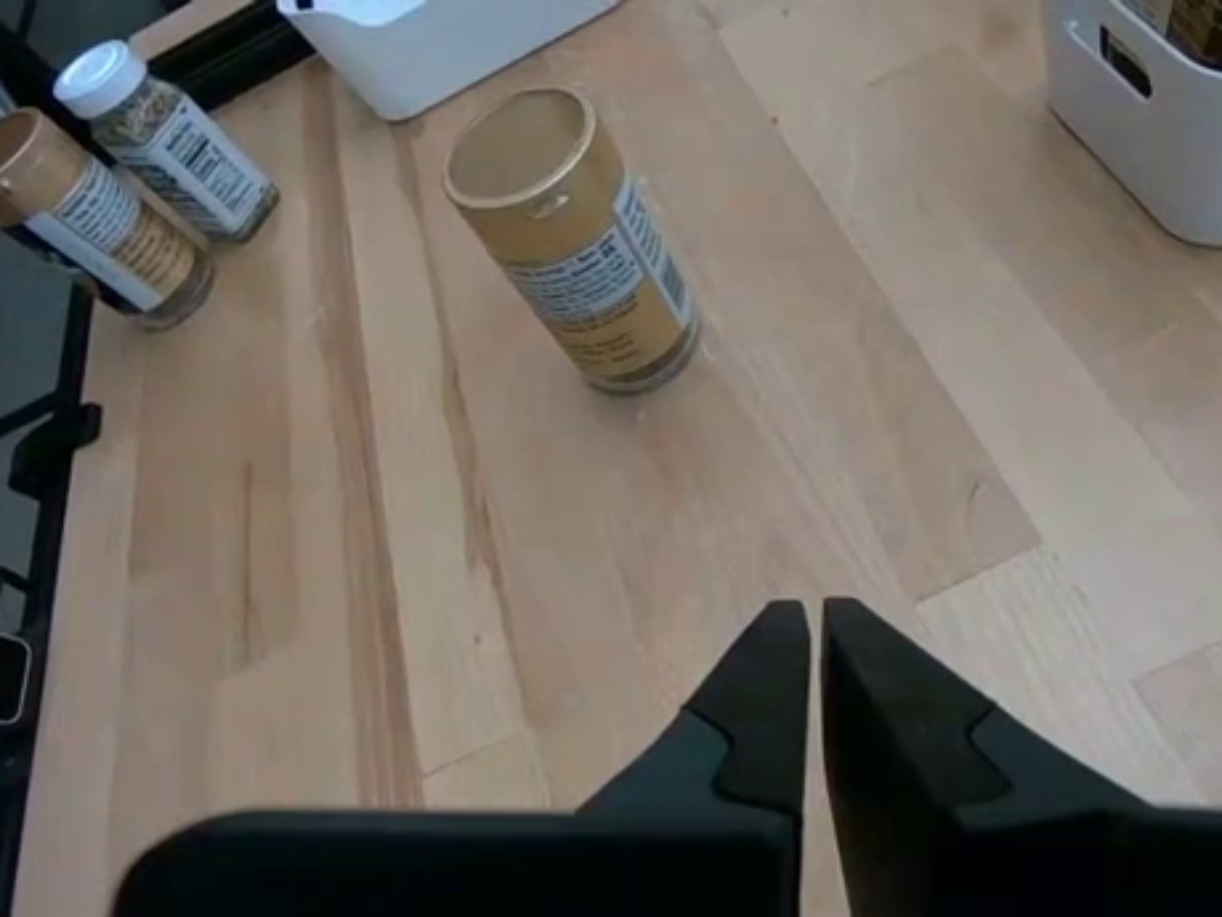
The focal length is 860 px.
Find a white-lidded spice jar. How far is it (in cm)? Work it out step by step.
Pixel: (158, 134)
Opposite edges: (138, 174), (198, 107)
Apparent span = √((198 - 138)² + (174 - 107)²) = 90 px
Physical span ≈ 5.0 cm
Depth = focal length × physical span / apparent span = 860 × 5.0 / 90 = 47.8 cm
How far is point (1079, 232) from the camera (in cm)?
33.5
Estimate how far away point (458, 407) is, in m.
0.394
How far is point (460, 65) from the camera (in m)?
0.508
